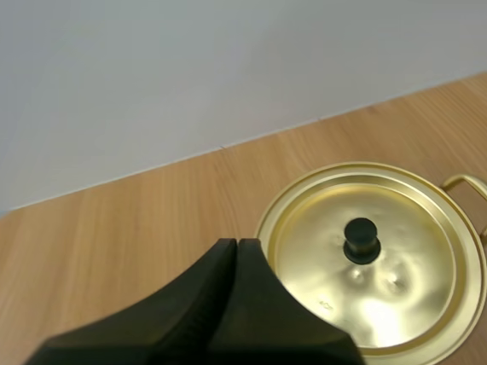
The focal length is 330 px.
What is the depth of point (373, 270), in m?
0.242
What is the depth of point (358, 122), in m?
0.448
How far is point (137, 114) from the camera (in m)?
0.394
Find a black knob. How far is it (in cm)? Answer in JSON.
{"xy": [362, 246], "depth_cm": 23.2}
